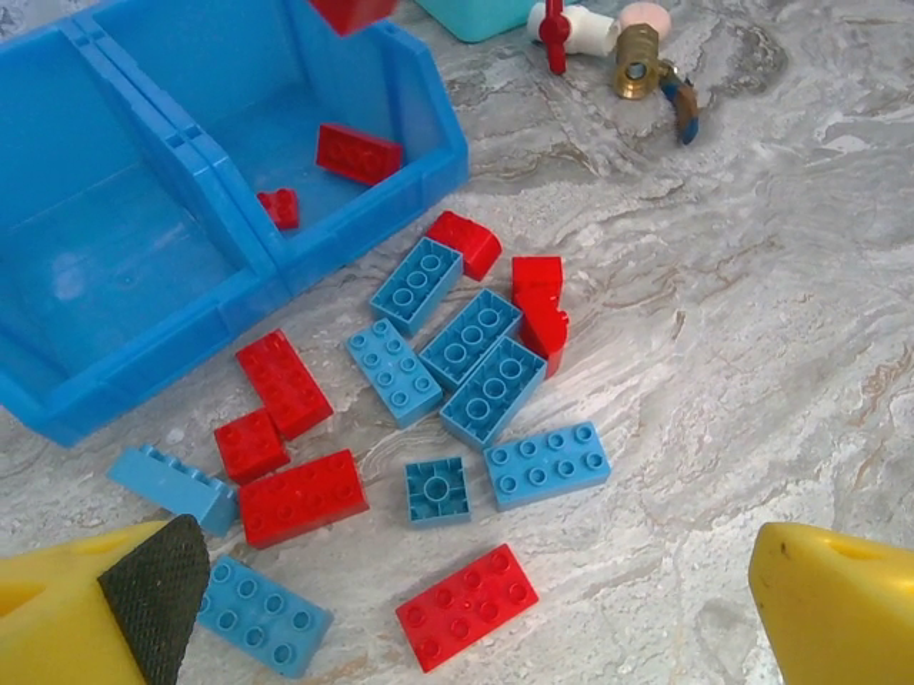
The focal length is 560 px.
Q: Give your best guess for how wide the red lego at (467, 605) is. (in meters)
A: Around 0.032 meters
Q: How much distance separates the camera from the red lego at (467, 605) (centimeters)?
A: Around 26.9 centimeters
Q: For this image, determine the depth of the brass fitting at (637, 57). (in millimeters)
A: Around 466 millimeters
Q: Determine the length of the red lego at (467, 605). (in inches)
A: Around 2.5 inches
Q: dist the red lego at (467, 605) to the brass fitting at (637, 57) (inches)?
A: Around 17.3 inches
